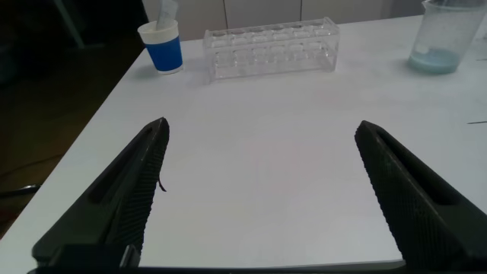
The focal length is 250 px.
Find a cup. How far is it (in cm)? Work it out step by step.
Location: (160, 39)
Opposite edges: (158, 30), (163, 73)
Apparent size = √((163 - 158)² + (73 - 30)²) = 43 px
True size ≈ 8.7 cm
Depth = focal length · true size / apparent size = 250 · 8.7 / 43 = 50.6 cm
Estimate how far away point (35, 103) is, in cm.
215.1
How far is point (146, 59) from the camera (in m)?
0.595
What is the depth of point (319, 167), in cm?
28.9
